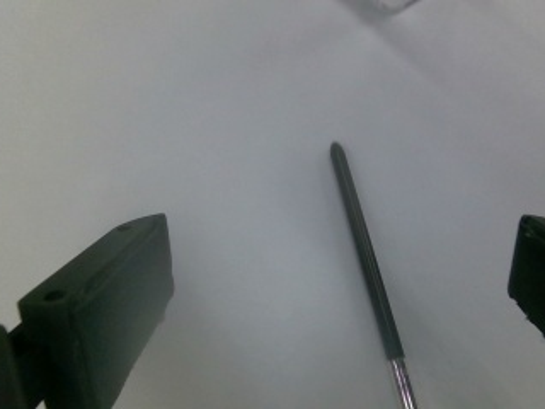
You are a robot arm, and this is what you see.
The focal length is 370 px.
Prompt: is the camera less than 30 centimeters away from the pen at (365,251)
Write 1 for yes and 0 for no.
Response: 1

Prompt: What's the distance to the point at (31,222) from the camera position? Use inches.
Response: 7.9 inches.

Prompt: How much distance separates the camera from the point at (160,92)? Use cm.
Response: 21.4 centimeters.

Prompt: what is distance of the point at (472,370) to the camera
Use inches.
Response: 5.7 inches.

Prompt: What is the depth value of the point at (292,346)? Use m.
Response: 0.159 meters.

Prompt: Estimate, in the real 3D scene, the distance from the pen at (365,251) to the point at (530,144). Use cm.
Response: 10.0 centimeters.

